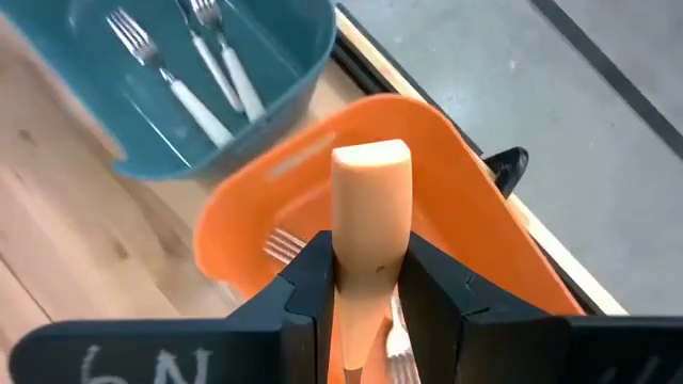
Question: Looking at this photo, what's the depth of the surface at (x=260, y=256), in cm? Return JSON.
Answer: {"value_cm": 31.6}

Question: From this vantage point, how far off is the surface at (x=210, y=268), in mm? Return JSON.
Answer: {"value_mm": 220}

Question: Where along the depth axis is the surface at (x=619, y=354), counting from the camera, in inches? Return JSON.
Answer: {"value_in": 1.4}

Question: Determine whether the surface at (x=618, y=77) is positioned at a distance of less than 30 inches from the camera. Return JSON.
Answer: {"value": false}

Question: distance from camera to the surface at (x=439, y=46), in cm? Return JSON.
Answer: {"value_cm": 129.8}

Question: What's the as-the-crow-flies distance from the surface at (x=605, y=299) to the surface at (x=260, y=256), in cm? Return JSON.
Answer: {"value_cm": 33.6}

